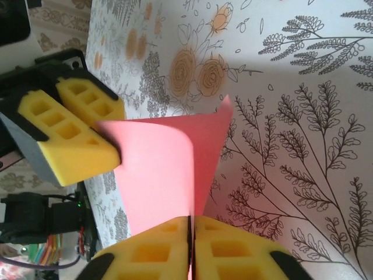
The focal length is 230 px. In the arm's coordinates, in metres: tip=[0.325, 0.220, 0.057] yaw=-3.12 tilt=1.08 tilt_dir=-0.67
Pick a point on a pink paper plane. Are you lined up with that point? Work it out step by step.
Pink paper plane: at (157, 169)
Where the gripper would land if it went straight down: (262, 214)
Offset right in the image ≈ -0.024 m
Offset up in the image ≈ 0.025 m
Image right, in the arm's axes = (cos(yaw), sin(yaw)) = (cos(-3.12), sin(-3.12)) = (-1.000, -0.022)
Image up, in the arm's axes = (-sin(yaw), cos(yaw)) = (0.022, -1.000)
Move = offset right · image right + offset up · image up = -0.024 · (-1.000, -0.022) + 0.025 · (0.022, -1.000) = (0.025, -0.024) m
New position = tip + move = (0.325, 0.220) + (0.025, -0.024) = (0.350, 0.196) m
Length of the move = √(0.025² + (-0.024)²) = 0.035 m
Lined up (within 0.02 m)? 0.035 ≥ 0.02, so no
